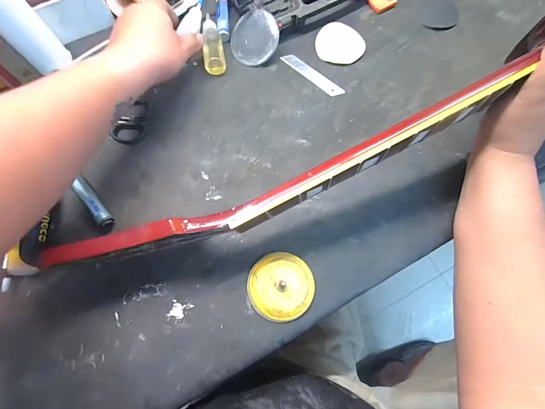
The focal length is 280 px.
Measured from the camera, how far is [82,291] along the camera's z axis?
1.013ft

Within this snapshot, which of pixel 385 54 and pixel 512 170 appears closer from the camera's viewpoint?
pixel 512 170

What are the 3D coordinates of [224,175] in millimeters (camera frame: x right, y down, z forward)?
(-61, -37, 354)

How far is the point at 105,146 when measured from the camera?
0.36 m

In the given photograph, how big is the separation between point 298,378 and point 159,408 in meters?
0.17

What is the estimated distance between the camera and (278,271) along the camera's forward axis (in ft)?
1.00

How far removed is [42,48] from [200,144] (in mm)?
252

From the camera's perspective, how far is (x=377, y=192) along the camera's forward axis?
34.4 cm

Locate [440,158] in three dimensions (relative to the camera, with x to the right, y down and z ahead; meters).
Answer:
(0.218, -0.060, 0.362)

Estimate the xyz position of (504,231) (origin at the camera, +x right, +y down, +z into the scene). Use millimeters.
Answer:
(229, 27, 275)

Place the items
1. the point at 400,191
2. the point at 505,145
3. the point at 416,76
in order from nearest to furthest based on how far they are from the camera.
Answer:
the point at 505,145
the point at 400,191
the point at 416,76

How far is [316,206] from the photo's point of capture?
0.34 meters

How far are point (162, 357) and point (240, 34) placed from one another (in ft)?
1.40

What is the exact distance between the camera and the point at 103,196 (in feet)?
1.12

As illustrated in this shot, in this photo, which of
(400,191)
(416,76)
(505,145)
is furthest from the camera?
(416,76)

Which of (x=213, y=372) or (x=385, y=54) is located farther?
(x=385, y=54)

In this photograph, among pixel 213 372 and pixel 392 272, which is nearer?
pixel 213 372

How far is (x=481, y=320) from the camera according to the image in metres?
0.28

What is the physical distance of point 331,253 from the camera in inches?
12.69

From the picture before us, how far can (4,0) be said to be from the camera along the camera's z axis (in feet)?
1.03

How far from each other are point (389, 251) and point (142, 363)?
11.58 inches

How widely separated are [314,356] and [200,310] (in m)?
0.22

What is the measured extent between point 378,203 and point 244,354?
0.751ft
